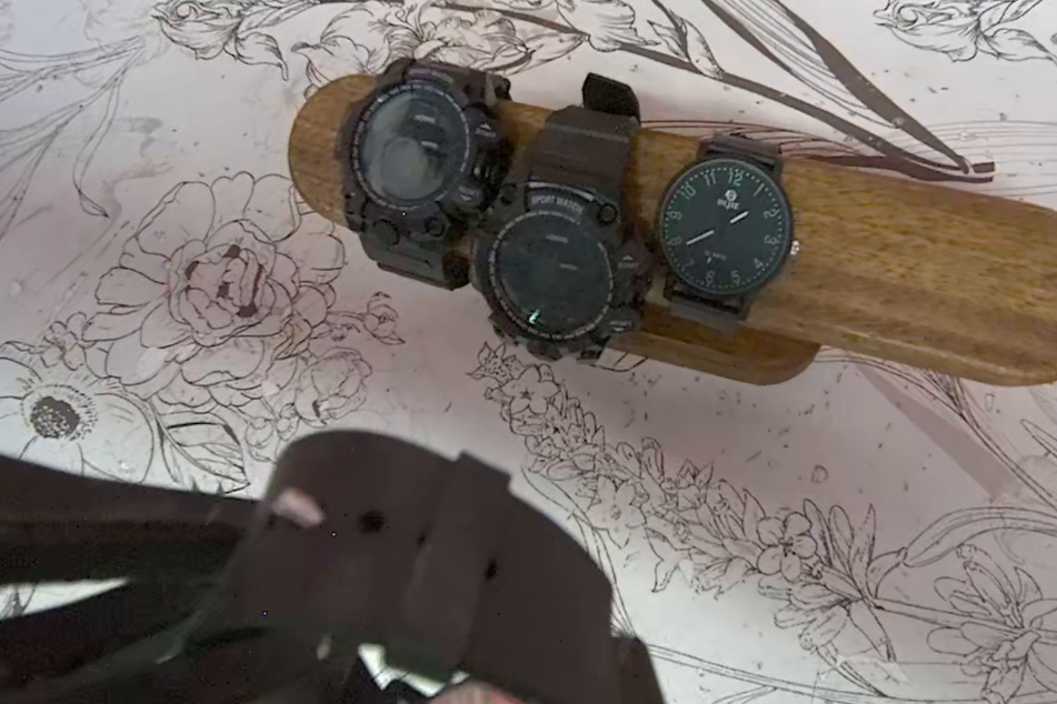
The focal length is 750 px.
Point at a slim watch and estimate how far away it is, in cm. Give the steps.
Position in the image: (726, 229)
Edges: (714, 137), (737, 326)
Size in pixels = sqrt((737 - 714)^2 + (326 - 137)^2) = 190 px
Physical size ≈ 5.3 cm
Depth = focal length * physical size / size in pixels = 750 * 5.3 / 190 = 20.9 cm
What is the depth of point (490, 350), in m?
0.305
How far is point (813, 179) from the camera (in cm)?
22.4
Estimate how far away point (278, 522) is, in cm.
7.5
